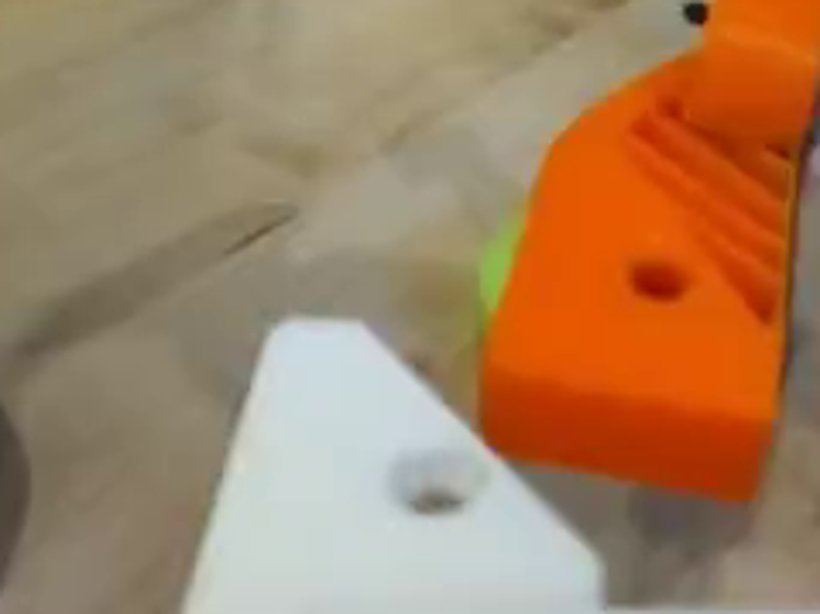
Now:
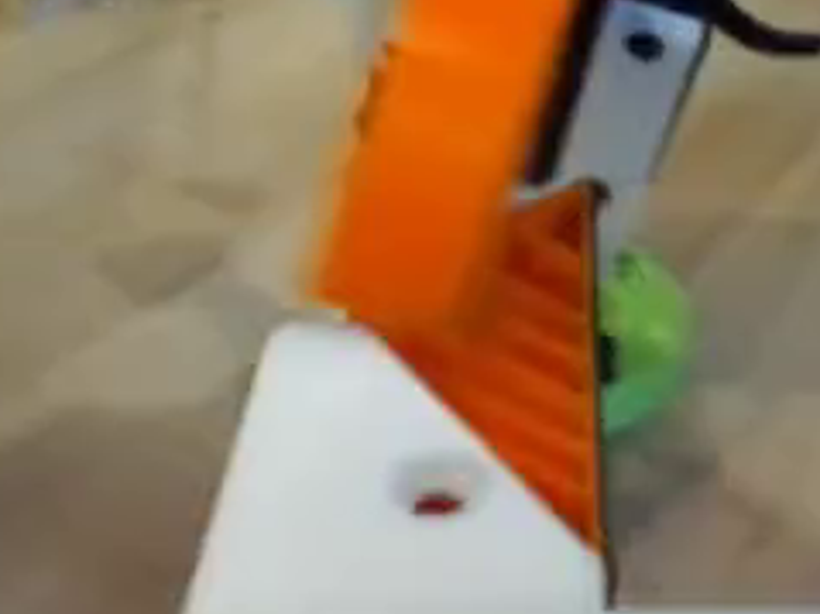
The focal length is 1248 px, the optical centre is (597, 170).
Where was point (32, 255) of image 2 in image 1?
[104, 205]
